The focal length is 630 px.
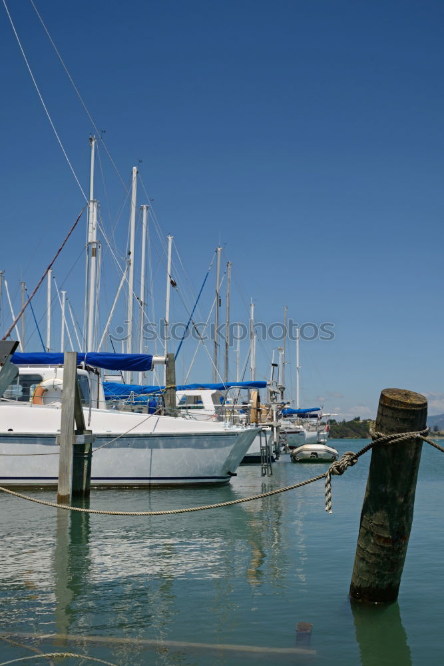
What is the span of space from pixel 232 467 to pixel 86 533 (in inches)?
325

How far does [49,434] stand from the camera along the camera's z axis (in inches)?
710

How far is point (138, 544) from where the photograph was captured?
36.6 feet

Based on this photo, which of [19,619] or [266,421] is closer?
[19,619]

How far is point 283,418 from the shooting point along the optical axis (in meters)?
56.4

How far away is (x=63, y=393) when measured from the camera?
49.8 ft

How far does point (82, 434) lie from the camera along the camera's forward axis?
51.4ft

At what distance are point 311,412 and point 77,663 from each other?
204 feet

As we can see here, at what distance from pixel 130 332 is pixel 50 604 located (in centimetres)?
2093

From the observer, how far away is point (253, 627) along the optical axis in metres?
6.70

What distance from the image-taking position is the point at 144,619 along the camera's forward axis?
22.7 feet

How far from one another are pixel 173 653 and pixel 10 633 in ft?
5.58

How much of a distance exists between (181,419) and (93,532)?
6808 mm

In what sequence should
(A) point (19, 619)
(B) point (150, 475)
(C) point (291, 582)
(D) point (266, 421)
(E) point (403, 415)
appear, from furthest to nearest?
(D) point (266, 421), (B) point (150, 475), (C) point (291, 582), (A) point (19, 619), (E) point (403, 415)

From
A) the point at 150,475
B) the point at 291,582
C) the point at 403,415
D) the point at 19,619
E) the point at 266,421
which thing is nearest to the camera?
the point at 403,415

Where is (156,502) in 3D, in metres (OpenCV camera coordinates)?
(-1.67, 4.33, 16.17)

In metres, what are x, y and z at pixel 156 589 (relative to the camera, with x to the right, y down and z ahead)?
(-0.85, 3.29, 8.13)

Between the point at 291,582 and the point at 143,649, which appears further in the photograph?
the point at 291,582

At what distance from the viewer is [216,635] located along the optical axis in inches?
254

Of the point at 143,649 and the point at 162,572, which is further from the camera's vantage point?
the point at 162,572

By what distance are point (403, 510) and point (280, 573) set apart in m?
3.84

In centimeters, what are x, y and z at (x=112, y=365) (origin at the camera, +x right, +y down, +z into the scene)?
(-370, 112, 2144)

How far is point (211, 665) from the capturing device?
564 centimetres
